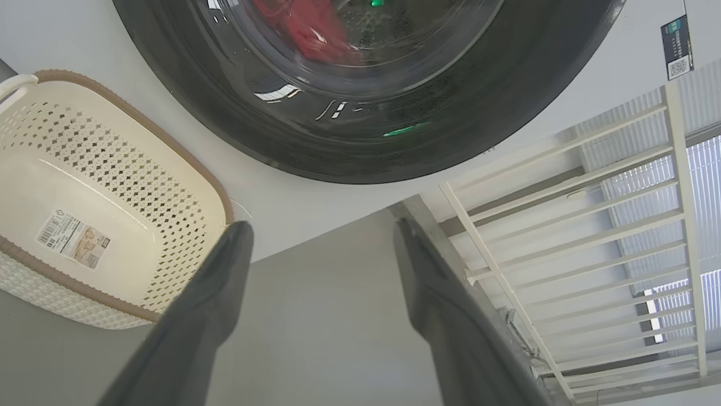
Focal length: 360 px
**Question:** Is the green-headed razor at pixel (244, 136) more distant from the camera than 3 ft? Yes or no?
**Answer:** This image doesn't seem to have a green-headed razor in it.

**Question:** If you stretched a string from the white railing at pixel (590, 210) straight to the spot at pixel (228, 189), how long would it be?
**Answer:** 5.4 ft.

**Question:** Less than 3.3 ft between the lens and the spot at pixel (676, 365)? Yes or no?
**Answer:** No.

